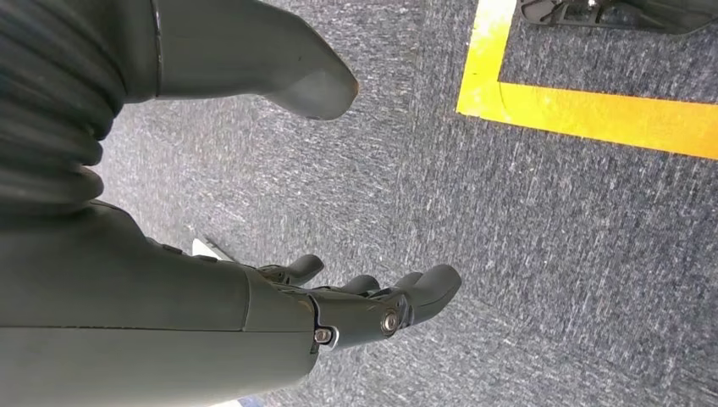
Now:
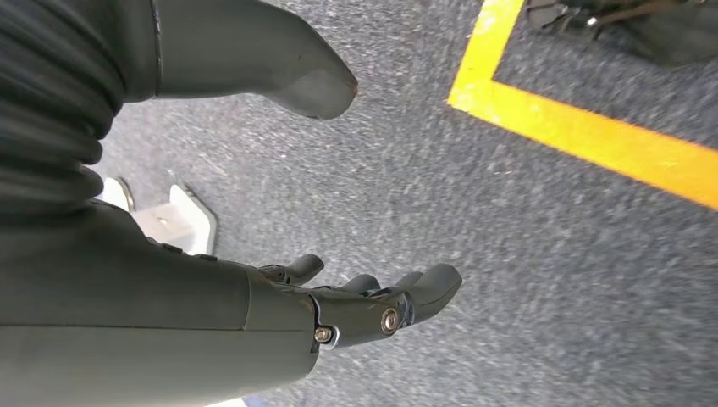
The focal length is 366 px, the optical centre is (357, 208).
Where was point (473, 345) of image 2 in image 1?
[526, 360]
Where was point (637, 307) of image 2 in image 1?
[703, 290]
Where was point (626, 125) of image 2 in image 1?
[648, 100]
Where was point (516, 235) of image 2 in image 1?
[551, 233]
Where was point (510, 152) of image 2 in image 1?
[529, 148]
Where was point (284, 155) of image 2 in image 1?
[299, 192]
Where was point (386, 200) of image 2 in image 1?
[409, 219]
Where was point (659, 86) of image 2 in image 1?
[675, 54]
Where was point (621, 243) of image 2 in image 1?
[669, 223]
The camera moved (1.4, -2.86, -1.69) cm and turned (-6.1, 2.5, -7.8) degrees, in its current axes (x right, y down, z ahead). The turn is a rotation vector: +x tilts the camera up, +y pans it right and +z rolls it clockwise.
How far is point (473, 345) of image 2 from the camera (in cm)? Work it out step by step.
In image 1: (526, 360)
Lens distortion: small
Corrected for the turn = (526, 360) rotated by (6.1, -2.5, 7.8) degrees = (483, 333)
Shift in y = 333 − 345 = -12 px
Pixels from centre = 333 − 208 = 125 px
Depth = (focal length × move down − pixels from centre × move ahead) ÷ shift = (366 × (-2.86) − 125 × (-1.69)) ÷ (-12) = (-1046.76 − (-211.25)) ÷ (-12) = -835.51 ÷ (-12) = 69.6 cm
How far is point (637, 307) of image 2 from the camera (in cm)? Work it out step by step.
In image 1: (703, 290)
Lens distortion: small
Corrected for the turn = (703, 290) rotated by (6.1, -2.5, 7.8) degrees = (656, 290)
Shift in x = 656 − 637 = 19 px
Pixels from centre = 656 − 357 = 299 px
Depth = (focal length × move right − pixels from centre × move ahead) ÷ shift = (366 × 1.4 − 299 × (-1.69)) ÷ 19 = (512.4 − (-505.31)) ÷ 19 = 1017.71 ÷ 19 = 53.6 cm
